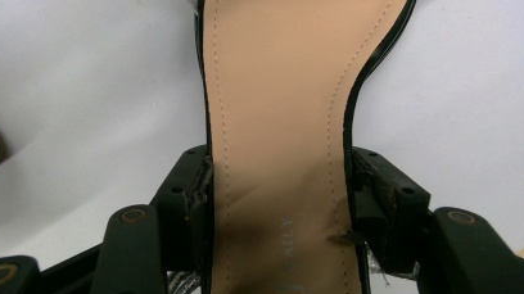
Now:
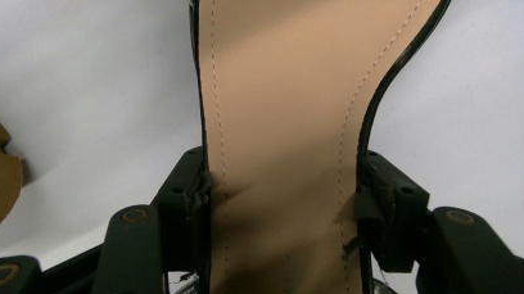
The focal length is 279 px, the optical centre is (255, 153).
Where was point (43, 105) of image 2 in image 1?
[16, 71]
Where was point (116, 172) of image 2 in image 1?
[99, 141]
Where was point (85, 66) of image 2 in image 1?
[60, 23]
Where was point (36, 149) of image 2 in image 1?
[12, 121]
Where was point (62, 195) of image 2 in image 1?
[42, 171]
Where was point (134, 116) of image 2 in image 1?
[116, 76]
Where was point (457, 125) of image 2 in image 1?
[467, 63]
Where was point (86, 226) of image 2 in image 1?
[70, 205]
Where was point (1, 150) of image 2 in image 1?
out of view
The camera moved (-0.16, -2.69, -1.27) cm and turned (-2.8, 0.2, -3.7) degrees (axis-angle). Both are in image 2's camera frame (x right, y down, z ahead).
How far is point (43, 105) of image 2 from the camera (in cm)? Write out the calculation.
Same point in image 1: (16, 71)
Lens distortion: small
With the camera's turn undone = (16, 71) rotated by (2.8, -0.2, 3.7) degrees = (17, 40)
Shift in y = 40 − 105 = -65 px
Pixels from centre = 40 − 153 = -113 px
Depth = (focal length × move down − pixels from centre × move ahead) ÷ shift = (279 × (-2.69) − (-113) × (-1.27)) ÷ (-65) = (-750.51 − 143.51) ÷ (-65) = -894.02 ÷ (-65) = 13.8 cm
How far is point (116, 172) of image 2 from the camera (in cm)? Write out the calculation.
Same point in image 1: (99, 141)
Lens distortion: small
With the camera's turn undone = (99, 141) rotated by (2.8, -0.2, 3.7) degrees = (99, 117)
Shift in y = 117 − 172 = -55 px
Pixels from centre = 117 − 153 = -36 px
Depth = (focal length × move down − pixels from centre × move ahead) ÷ shift = (279 × (-2.69) − (-36) × (-1.27)) ÷ (-55) = (-750.51 − 45.72) ÷ (-55) = -796.23 ÷ (-55) = 14.5 cm
